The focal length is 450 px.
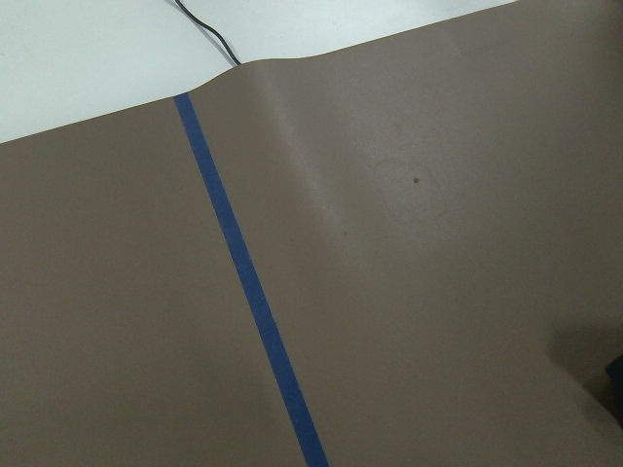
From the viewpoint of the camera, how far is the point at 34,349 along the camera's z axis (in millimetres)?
239

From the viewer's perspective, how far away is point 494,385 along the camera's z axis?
24.1 cm

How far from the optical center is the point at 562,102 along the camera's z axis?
12.59 inches

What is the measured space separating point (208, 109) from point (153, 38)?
21.9 cm

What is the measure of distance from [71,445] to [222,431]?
74 mm

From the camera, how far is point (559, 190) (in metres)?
0.290

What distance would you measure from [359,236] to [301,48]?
0.913 feet

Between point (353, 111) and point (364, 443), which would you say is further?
point (353, 111)

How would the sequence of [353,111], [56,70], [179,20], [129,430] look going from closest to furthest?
1. [129,430]
2. [353,111]
3. [56,70]
4. [179,20]

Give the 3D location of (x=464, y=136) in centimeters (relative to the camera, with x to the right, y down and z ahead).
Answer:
(10.3, -6.7, 30.5)

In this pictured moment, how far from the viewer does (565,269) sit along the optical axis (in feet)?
0.878

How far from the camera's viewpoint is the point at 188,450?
0.735 ft

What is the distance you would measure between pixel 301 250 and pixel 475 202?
0.375 ft

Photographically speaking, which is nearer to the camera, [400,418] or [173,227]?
[400,418]

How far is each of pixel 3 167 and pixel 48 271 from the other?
7.8 centimetres

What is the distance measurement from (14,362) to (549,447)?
0.280 metres

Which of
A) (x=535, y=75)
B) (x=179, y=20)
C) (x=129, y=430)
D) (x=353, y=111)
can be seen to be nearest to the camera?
(x=129, y=430)

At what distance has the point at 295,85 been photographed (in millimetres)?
313

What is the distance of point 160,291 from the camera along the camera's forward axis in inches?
10.00

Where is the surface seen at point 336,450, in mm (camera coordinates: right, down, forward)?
(12, 108, 227)

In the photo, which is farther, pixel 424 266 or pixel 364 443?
pixel 424 266

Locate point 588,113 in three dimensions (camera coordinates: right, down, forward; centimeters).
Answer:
(19.4, -8.6, 31.7)

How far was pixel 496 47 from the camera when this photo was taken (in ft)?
1.106
